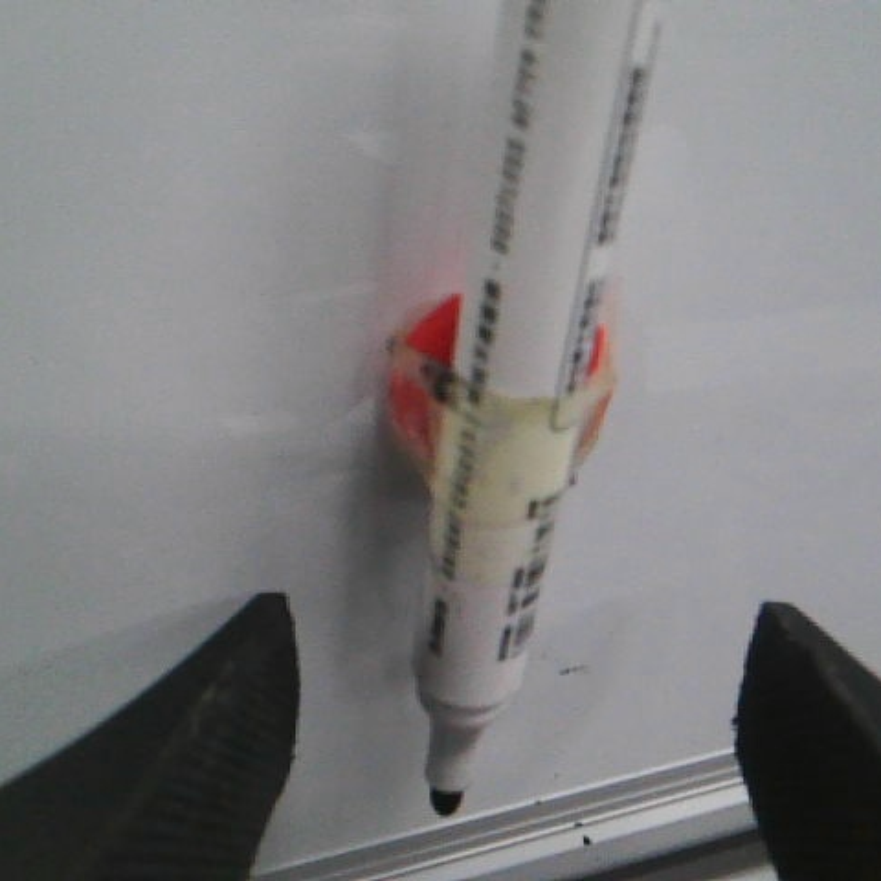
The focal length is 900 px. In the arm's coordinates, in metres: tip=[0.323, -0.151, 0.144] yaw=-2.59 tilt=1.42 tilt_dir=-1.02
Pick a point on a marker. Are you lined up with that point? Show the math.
Marker: at (571, 74)
Going straight down, the gripper lands at: (522, 661)
Offset right in the image ≈ 0.001 m
Offset up in the image ≈ 0.000 m
Image right, in the arm's axes = (cos(yaw), sin(yaw)) = (cos(-2.59), sin(-2.59)) = (-0.852, -0.524)
Image up, in the arm's axes = (-sin(yaw), cos(yaw)) = (0.524, -0.852)
Move = offset right × image right + offset up × image up = 0.001 × (-0.852, -0.524) + 0.000 × (0.524, -0.852) = (-0.001, -0.001) m
Goal = tip + move = (0.323, -0.151) + (-0.001, -0.001) = (0.322, -0.152) m
Distance to move = √((-0.001)² + (-0.001)²) = 0.001 m
Lined up (within 0.02 m)? 0.001 < 0.02, so yes
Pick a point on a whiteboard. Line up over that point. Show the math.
Whiteboard: at (200, 202)
Going straight down, the gripper lands at: (522, 661)
Offset right in the image ≈ -0.038 m
Offset up in the image ≈ 0.014 m
Image right, in the arm's axes = (cos(yaw), sin(yaw)) = (cos(-2.59), sin(-2.59)) = (-0.852, -0.524)
Image up, in the arm's axes = (-sin(yaw), cos(yaw)) = (0.524, -0.852)
Move = offset right × image right + offset up × image up = -0.038 × (-0.852, -0.524) + 0.014 × (0.524, -0.852) = (0.040, 0.008) m
Goal = tip + move = (0.323, -0.151) + (0.040, 0.008) = (0.363, -0.143) m
Distance to move = √(0.040² + 0.008²) = 0.041 m
Already lined up (within 0.02 m)? 0.041 ≥ 0.02, so no
